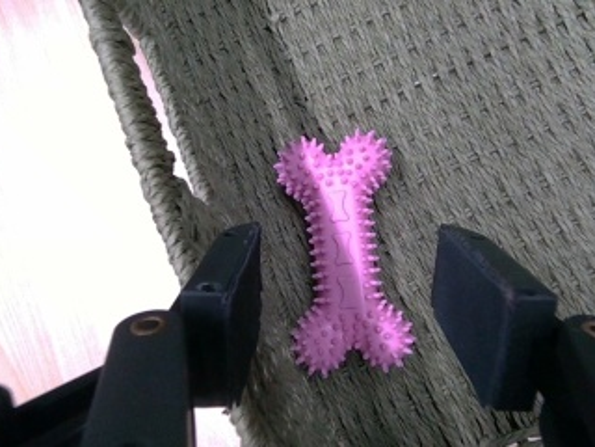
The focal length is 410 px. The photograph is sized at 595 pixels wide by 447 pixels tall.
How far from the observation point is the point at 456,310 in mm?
91

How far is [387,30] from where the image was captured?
0.758 ft

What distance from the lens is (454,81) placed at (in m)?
0.222

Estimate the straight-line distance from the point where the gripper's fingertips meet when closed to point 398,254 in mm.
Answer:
112

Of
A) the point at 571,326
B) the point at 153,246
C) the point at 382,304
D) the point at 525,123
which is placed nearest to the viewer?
the point at 571,326

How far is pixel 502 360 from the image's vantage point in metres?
0.073

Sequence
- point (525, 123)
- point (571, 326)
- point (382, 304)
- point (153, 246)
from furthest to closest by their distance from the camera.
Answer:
point (153, 246)
point (525, 123)
point (382, 304)
point (571, 326)

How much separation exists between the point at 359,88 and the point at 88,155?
17.1 cm

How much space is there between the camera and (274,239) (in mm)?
225

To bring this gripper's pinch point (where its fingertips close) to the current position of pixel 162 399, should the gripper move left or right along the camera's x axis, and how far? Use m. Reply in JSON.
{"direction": "left", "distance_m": 0.029}

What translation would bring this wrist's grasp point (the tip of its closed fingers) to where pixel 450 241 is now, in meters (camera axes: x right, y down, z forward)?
(0.025, -0.002, -0.017)

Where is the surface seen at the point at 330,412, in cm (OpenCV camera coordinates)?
(1.7, 9.9, 21.1)

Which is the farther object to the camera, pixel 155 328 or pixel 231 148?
pixel 231 148

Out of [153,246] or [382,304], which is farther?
[153,246]

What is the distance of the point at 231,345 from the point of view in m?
0.074

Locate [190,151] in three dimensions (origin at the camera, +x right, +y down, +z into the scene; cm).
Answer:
(-4.3, -2.9, 16.6)

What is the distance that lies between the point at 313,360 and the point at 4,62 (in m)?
0.277

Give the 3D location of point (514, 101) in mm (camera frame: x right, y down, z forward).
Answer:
(118, -67, 216)

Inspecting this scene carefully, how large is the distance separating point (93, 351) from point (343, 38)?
0.235 meters

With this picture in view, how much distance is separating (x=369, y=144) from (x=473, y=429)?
0.152 meters

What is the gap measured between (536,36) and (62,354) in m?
0.327

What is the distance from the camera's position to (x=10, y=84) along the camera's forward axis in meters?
0.269

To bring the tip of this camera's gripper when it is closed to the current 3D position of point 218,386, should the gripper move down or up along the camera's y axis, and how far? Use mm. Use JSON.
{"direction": "down", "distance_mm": 24}

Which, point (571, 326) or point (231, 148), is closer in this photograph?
point (571, 326)

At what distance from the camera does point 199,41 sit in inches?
9.67

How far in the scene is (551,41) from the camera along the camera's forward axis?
216 millimetres
